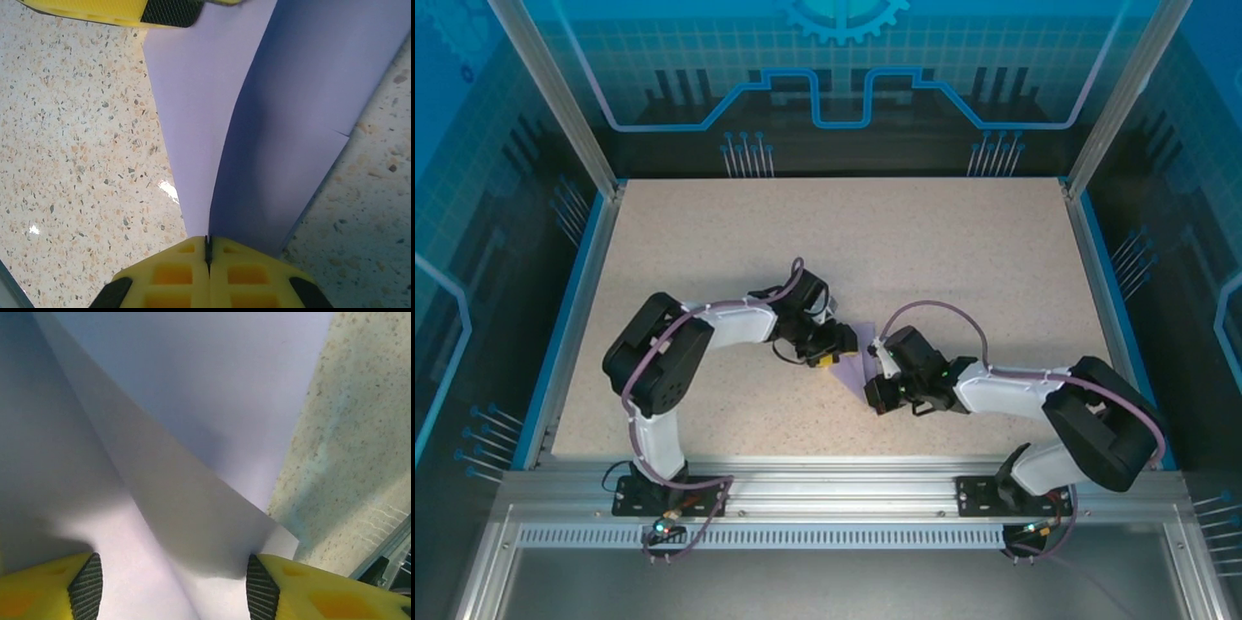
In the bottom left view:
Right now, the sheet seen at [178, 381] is 5.2 cm from the gripper tips.
